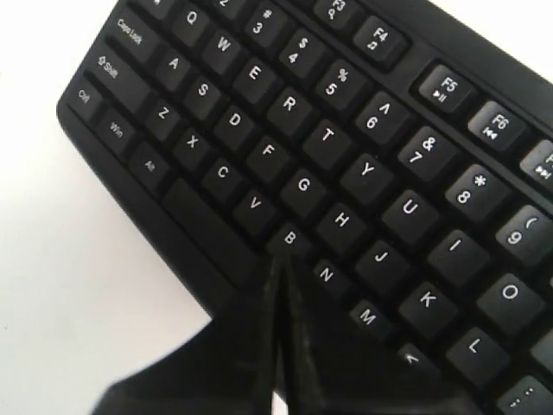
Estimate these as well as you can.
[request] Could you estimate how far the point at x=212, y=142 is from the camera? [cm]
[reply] approx. 17.6 centimeters
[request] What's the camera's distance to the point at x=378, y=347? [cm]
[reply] approx. 7.2 centimeters
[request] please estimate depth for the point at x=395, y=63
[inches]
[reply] approx. 5.8 inches
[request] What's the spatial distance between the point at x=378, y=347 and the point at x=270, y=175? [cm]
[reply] approx. 9.8 centimeters
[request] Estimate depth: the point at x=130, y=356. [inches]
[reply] approx. 8.2 inches
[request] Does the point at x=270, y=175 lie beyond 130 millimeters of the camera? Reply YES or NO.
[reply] YES
